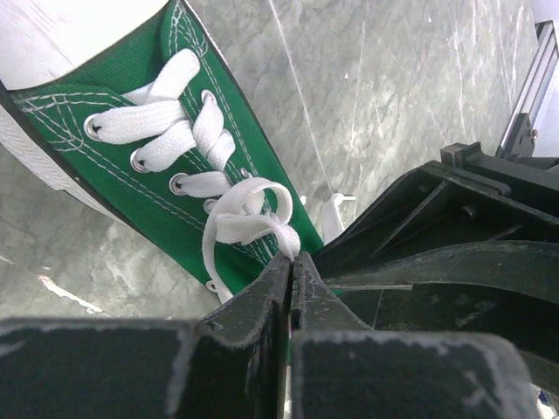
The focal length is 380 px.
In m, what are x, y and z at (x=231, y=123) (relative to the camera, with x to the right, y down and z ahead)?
(-0.020, -0.038, 0.168)

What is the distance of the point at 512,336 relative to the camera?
136 mm

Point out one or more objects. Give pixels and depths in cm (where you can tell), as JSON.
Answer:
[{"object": "shoe", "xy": [159, 210], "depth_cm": 15.2}, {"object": "lace knot", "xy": [247, 219]}]

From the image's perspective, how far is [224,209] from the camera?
0.145m

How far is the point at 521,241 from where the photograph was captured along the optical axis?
0.406 feet

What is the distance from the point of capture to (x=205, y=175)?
0.486 ft

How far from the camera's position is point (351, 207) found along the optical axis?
0.286 metres

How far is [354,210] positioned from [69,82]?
209 millimetres

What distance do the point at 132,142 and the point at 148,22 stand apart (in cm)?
4.5

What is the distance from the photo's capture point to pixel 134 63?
0.138 metres

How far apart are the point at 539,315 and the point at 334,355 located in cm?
14.1

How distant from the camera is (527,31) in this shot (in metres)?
0.500

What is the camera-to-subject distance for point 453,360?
0.031m

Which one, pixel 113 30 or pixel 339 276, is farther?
pixel 339 276

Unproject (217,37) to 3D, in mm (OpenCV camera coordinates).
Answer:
(-33, -91, 203)

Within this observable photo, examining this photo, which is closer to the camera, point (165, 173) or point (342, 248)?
point (165, 173)

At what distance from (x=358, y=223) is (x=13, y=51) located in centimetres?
14.7

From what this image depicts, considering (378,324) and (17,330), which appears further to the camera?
(378,324)
